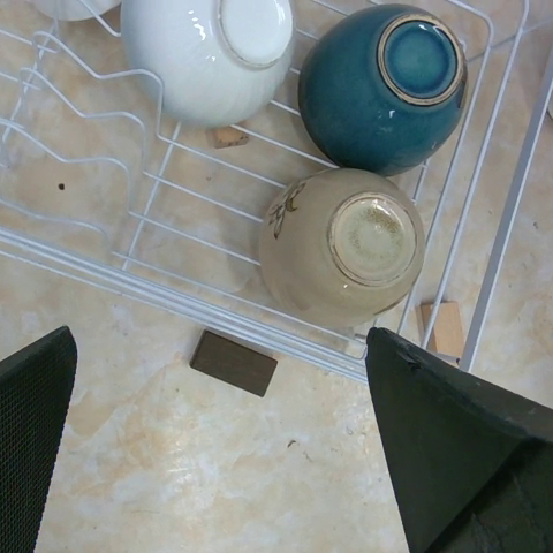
distance the rack at column 45, row 167 to the teal bowl at column 384, row 69	24.7 centimetres
camera-to-beige bowl at column 343, row 239 distance	30.9 centimetres
depth of the white bowl at column 214, row 45	28.3 centimetres
